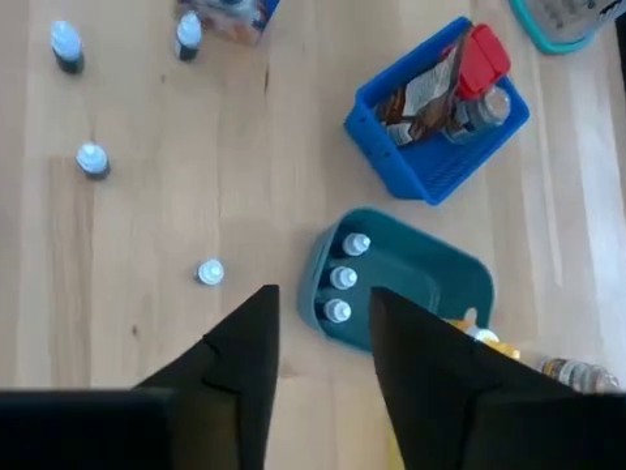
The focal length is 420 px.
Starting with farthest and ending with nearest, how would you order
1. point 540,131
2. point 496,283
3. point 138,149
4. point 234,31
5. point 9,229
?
1. point 540,131
2. point 496,283
3. point 234,31
4. point 138,149
5. point 9,229

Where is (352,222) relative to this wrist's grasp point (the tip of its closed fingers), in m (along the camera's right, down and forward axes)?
(0.027, -0.028, 0.233)

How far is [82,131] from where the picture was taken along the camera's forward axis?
0.31m

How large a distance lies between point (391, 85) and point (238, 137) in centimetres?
14.6

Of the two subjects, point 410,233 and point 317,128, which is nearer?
point 410,233

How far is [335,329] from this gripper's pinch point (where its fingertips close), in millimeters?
258

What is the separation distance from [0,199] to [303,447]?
0.29 metres

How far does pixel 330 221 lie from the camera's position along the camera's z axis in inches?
14.89

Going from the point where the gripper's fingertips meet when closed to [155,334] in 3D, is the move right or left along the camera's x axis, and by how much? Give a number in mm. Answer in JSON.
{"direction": "left", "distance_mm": 122}

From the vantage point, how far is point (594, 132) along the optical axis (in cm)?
52.9

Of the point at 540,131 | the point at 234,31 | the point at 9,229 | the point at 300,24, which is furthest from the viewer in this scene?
the point at 540,131

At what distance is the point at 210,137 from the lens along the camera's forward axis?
1.134 feet

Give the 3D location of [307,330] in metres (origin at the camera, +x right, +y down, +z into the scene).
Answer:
(-0.005, 0.080, 0.356)

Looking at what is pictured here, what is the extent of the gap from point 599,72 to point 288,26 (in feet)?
1.35

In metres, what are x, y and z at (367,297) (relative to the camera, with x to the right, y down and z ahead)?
(0.047, 0.055, 0.379)

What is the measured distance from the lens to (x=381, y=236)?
357 mm

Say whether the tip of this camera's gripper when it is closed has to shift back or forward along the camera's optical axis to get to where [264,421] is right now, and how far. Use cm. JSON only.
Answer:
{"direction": "back", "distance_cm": 2.9}

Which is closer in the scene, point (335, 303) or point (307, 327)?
point (335, 303)

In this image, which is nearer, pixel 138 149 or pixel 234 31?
pixel 138 149

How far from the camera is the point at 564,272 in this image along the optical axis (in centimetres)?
47.9

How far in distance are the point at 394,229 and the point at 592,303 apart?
0.986ft

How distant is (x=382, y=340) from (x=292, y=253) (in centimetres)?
26.8

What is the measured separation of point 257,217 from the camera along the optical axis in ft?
1.16

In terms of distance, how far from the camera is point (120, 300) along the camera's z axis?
30.4 cm

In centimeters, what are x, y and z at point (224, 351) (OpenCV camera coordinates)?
(-1.4, 1.9, 6.9)

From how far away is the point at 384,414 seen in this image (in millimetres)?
374

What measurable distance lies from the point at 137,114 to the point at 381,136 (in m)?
0.19
